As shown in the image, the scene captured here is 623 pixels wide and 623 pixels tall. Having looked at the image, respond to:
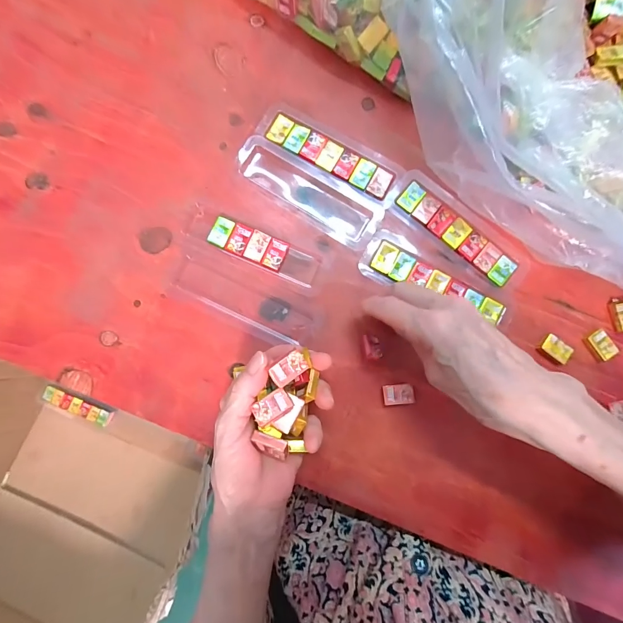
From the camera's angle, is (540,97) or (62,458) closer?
(540,97)

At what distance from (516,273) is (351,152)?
182mm

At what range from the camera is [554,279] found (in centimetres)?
31.5

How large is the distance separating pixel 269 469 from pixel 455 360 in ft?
0.478

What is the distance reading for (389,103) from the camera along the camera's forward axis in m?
0.322

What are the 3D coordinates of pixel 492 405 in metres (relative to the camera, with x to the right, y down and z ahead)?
(0.107, 0.056, 0.204)

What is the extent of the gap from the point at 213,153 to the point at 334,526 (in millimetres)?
391

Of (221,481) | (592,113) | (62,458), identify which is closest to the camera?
(221,481)

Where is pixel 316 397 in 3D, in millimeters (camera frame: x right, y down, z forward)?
(4, 61, 244)

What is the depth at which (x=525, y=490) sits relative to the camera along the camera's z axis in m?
0.287

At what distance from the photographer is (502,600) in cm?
29.7

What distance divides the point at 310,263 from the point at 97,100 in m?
0.248

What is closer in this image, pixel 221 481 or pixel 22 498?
pixel 221 481

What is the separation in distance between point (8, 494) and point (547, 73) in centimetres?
100.0

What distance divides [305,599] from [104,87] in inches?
19.98

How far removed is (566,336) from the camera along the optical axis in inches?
12.15

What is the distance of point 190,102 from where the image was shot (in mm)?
318

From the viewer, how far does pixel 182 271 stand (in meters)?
0.301

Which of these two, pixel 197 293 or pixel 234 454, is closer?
pixel 234 454

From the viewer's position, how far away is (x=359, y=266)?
301mm

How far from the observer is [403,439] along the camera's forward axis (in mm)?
292

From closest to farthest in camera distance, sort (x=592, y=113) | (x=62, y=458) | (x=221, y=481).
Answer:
1. (x=221, y=481)
2. (x=592, y=113)
3. (x=62, y=458)

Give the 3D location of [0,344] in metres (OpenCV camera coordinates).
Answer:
(-0.264, 0.028, 0.292)
